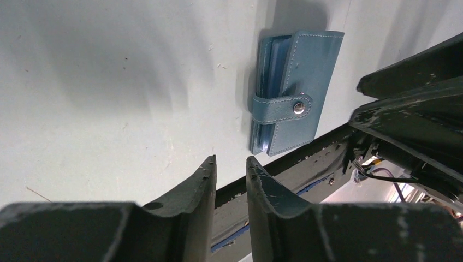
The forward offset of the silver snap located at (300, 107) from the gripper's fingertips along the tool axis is 5 cm.
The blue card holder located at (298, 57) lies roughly 9 cm from the fingertips.
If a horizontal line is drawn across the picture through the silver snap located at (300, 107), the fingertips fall below it.
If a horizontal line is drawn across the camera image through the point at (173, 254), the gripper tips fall above it.
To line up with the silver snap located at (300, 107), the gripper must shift right.
